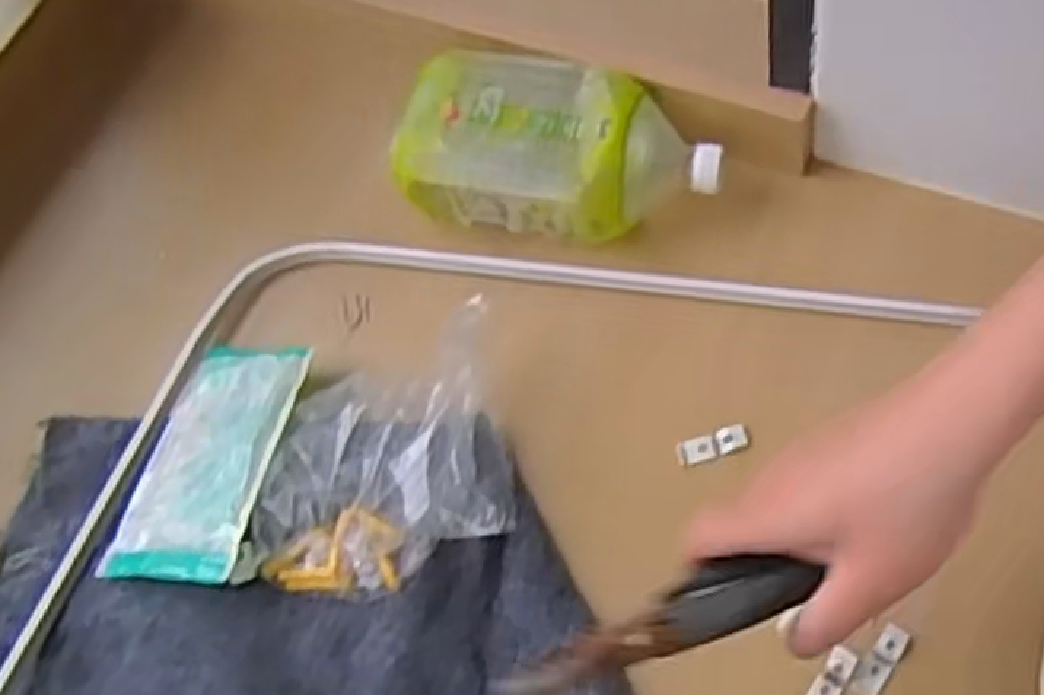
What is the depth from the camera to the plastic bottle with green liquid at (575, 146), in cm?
68.5
